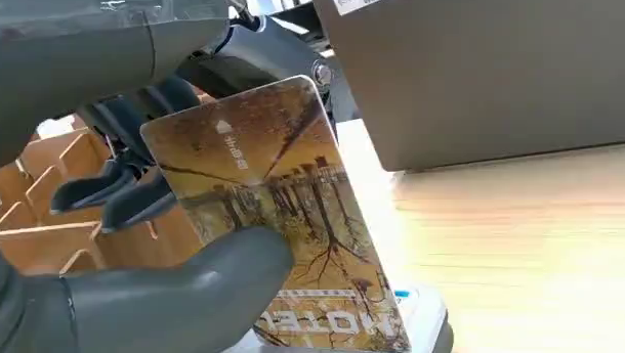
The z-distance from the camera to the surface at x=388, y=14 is 28.1 cm.
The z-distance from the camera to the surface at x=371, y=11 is 28.3 cm.
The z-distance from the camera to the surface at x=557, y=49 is 26.6 cm.
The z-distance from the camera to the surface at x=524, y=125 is 30.1 cm.
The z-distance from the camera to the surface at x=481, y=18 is 26.7 cm.
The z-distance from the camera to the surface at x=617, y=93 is 27.3 cm.
